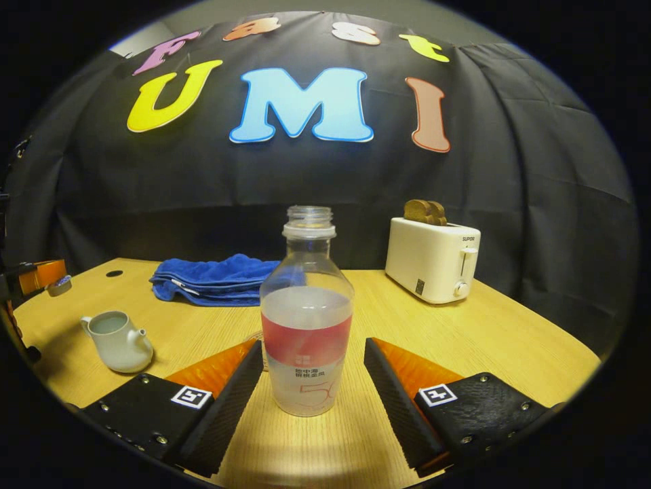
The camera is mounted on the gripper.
Not the pixel distance, the real one: how far is the spot at pixel (377, 356) from the spot at pixel (293, 94) (cm)? Just the number.
59.1

Not the pixel distance, the real one: how far is the spot at pixel (347, 94) from the spot at pixel (331, 115) (cm)? Just the number.
9.5

Not the pixel distance, the real one: how far is the spot at pixel (445, 363) from the spot at pixel (423, 308) (cm)? Just the number.
15.3

What's the camera's distance to the spot at pixel (331, 115) (cm)? Just the number.
43.6

When you look at this picture and think about how far things are from the camera, which would you say is nearer, the spot at pixel (293, 94) or the spot at pixel (423, 308)?
spot at pixel (423, 308)

What's the depth to the spot at pixel (347, 94) (cm)? Just the number.
42.7

